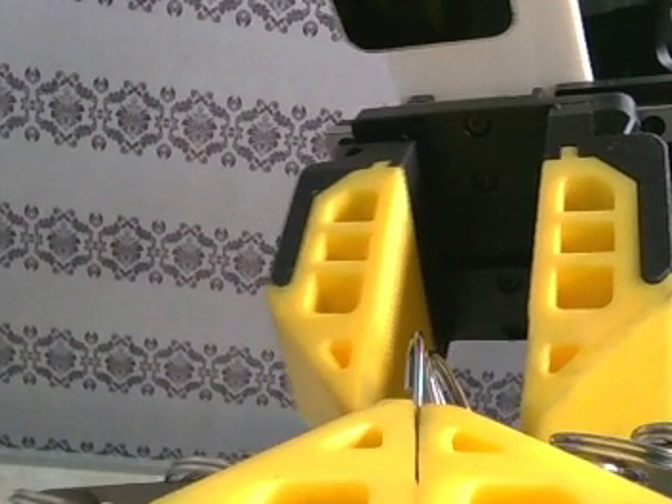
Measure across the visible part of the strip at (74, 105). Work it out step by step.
True size ≈ 6.6 cm
Edges: (69, 145), (78, 76)
Size in the image = √((78 - 69)² + (145 - 76)²) = 70 px
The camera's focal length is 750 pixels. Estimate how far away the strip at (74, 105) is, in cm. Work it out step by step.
Depth = focal length × true size / size in the image = 750 × 6.6 / 70 = 70.7 cm
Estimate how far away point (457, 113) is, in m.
0.187
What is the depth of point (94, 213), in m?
0.717
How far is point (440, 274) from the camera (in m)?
0.201
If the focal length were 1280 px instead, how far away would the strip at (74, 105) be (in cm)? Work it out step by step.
Depth = focal length × true size / size in the image = 1280 × 6.6 / 70 = 120.7 cm
